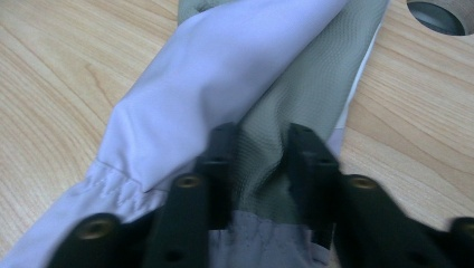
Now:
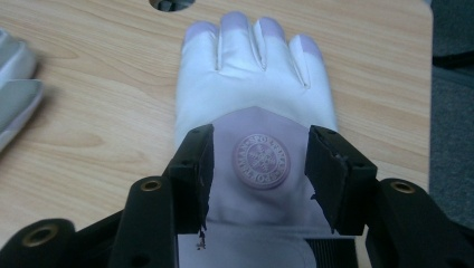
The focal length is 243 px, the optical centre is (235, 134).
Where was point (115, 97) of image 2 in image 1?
[399, 181]
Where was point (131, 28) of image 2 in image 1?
[394, 54]
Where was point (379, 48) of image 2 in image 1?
out of view
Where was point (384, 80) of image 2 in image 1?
out of view
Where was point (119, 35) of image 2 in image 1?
[377, 62]
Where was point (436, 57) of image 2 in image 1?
out of view
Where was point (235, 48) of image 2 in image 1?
out of view
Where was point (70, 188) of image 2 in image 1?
out of view
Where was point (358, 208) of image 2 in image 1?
on the gripper
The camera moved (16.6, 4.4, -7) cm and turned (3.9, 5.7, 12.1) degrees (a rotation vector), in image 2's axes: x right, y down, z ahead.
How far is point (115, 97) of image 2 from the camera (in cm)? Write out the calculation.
Match in image 1: (399, 181)
Lens distortion: small
With the camera's turn undone = (399, 181) rotated by (-3.9, -5.7, -12.1) degrees = (375, 163)
Disparity in x = 375 - 115 = 260 px
Pixels from centre = 375 - 235 = 140 px
Depth = (focal length * move right - pixels from centre * move ahead) / disparity = (243 * 16.6 - 140 * (-7)) / 260 = (4033.8 - (-980)) / 260 = 5013.8 / 260 = 19.3 cm
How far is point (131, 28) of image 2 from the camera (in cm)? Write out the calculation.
Match in image 1: (394, 54)
Lens distortion: small
With the camera's turn undone = (394, 54) rotated by (-3.9, -5.7, -12.1) degrees = (342, 49)
Disparity in x = 342 - 131 = 211 px
Pixels from centre = 342 - 235 = 107 px
Depth = (focal length * move right - pixels from centre * move ahead) / disparity = (243 * 16.6 - 107 * (-7)) / 211 = (4033.8 - (-749)) / 211 = 4782.8 / 211 = 22.7 cm
